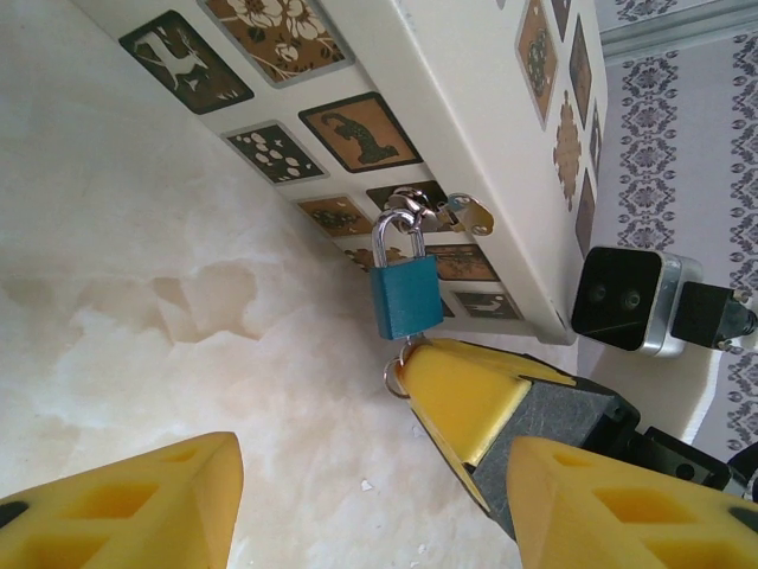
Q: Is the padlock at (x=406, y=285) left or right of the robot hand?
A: right
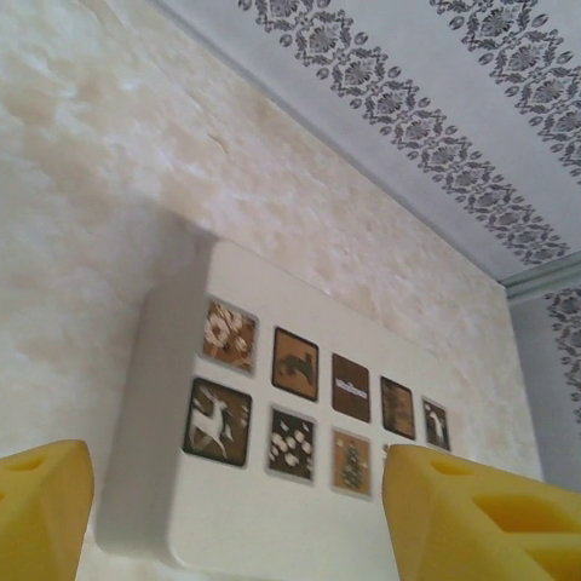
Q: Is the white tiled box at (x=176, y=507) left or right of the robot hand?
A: left
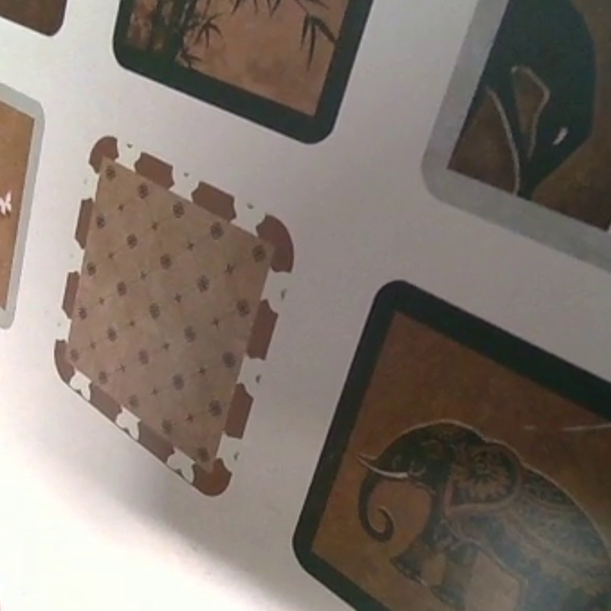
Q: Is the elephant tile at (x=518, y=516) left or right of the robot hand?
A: right
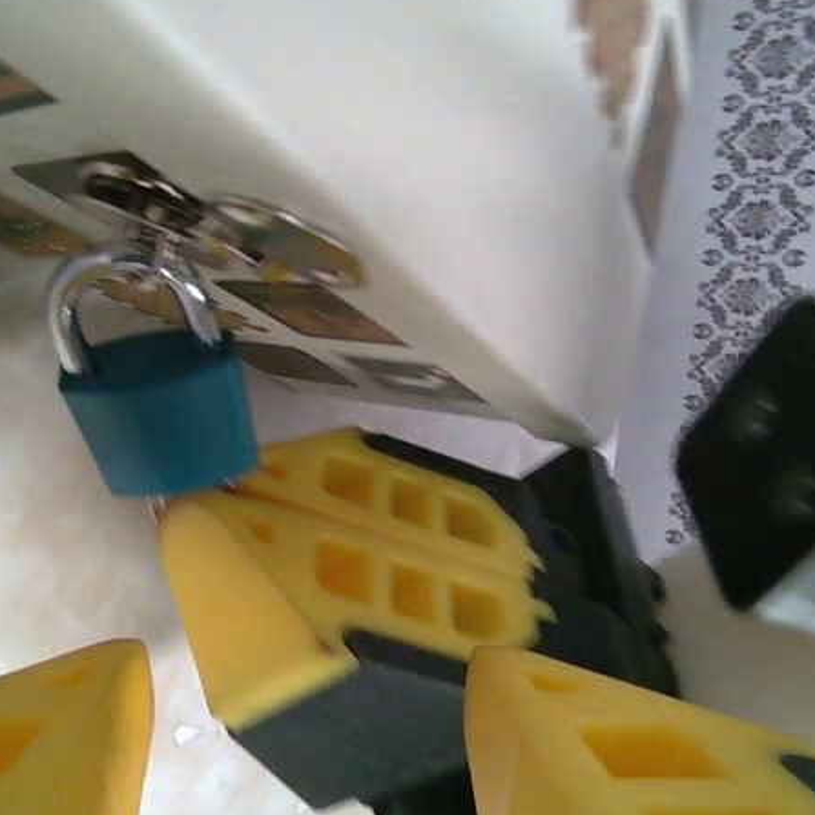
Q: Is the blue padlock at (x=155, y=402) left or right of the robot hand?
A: left
